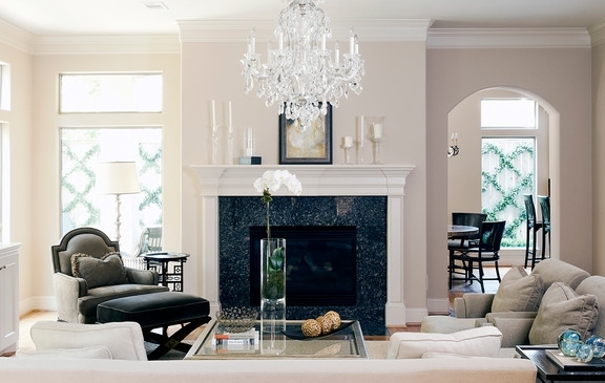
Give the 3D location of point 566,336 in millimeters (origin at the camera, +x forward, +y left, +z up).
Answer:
(2988, -1112, -610)

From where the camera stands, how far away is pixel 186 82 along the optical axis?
22.1 feet

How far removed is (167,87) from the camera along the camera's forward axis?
7.34 m

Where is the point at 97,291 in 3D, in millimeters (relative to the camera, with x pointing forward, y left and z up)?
(5759, 1653, -803)

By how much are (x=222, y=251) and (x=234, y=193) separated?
0.56 metres

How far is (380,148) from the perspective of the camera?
6.73 meters

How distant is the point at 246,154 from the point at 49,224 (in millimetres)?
2345

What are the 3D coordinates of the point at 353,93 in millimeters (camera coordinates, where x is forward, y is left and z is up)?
(6721, -482, 923)

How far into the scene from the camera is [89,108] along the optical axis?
7405 mm

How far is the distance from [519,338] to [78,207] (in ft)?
16.7

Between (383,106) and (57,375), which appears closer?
(57,375)

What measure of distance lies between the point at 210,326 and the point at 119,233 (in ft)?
8.39

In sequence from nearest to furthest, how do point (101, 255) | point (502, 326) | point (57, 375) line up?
point (57, 375), point (502, 326), point (101, 255)

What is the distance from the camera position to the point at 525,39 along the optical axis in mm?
6990

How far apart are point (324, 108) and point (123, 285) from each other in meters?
2.79

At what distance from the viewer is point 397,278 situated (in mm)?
6647

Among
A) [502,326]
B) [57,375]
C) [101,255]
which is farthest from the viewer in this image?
[101,255]

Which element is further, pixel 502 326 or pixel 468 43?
pixel 468 43

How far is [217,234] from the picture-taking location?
6.69 m

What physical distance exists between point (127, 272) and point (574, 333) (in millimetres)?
4170

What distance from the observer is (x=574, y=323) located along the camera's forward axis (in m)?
3.51

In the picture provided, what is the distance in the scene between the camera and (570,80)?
701 centimetres

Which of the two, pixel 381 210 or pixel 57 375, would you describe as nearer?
pixel 57 375
